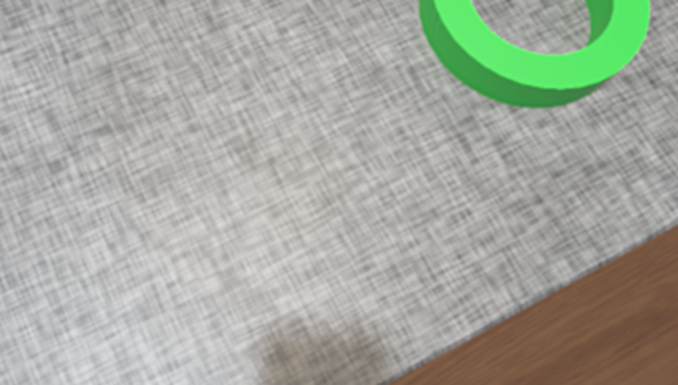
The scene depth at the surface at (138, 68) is 349 mm.
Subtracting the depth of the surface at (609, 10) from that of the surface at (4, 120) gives -55 mm.
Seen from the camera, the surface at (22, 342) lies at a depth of 300 mm.
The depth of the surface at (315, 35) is 372 mm.
